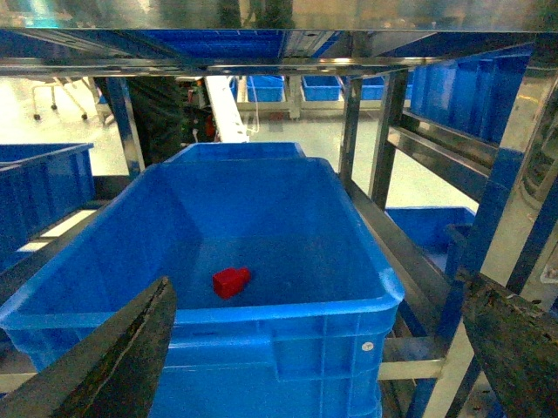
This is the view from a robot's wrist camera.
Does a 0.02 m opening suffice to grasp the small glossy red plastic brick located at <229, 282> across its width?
no
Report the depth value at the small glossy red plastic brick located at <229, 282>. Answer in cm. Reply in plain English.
The small glossy red plastic brick located at <229, 282> is at a depth of 54.0 cm.
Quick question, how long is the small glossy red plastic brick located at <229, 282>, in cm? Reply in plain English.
The maximum extent of the small glossy red plastic brick located at <229, 282> is roughly 6.5 cm.
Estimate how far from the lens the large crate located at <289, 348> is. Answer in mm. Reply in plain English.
The large crate located at <289, 348> is at a depth of 283 mm.
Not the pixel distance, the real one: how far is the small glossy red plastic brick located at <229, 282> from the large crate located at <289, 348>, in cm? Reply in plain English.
The distance separating the small glossy red plastic brick located at <229, 282> and the large crate located at <289, 348> is roughly 27.1 cm.
